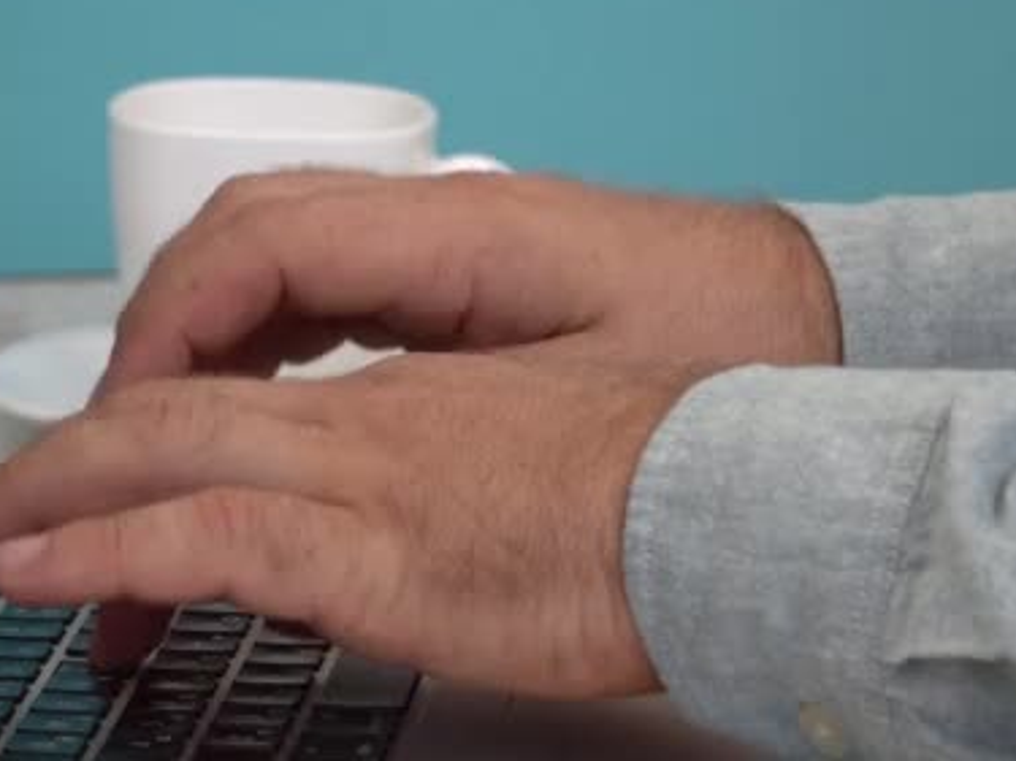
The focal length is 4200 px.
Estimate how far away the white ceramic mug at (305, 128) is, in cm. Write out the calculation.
Edges: (123, 285), (506, 165)
True size ≈ 12.3 cm
Size in pixels = √((506 − 123)² + (285 − 165)²) = 401 px
Depth = focal length × true size / size in pixels = 4200 × 12.3 / 401 = 128.8 cm
